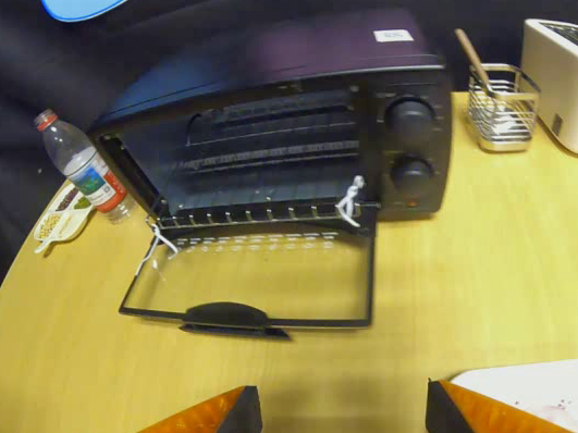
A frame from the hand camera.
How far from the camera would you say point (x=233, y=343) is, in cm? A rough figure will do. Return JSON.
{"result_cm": 32}
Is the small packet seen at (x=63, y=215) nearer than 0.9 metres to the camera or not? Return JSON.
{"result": true}
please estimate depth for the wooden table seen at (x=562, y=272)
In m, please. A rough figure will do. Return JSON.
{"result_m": 0.27}
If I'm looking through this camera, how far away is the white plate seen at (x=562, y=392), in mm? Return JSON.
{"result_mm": 190}
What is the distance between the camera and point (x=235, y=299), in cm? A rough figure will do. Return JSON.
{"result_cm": 35}
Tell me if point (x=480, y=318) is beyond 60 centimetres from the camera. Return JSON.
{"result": false}
